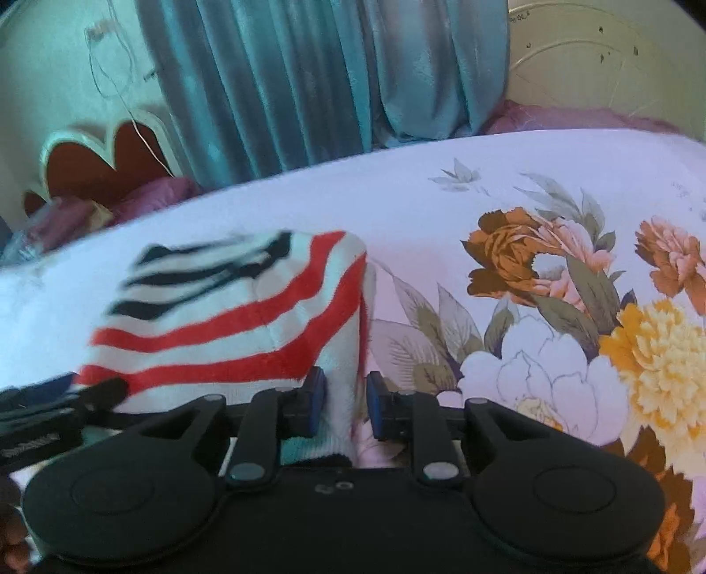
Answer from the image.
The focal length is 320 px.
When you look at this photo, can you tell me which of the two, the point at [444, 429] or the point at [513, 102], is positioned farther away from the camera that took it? The point at [513, 102].
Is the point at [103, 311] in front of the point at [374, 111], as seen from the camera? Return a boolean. True
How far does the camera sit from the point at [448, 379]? ~0.176 m.
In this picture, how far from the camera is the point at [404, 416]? ~0.092 m.
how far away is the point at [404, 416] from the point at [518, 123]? ~1.398 m.
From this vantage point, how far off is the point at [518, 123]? ~1.053 m.
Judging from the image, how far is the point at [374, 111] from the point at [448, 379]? ~1.249 m.
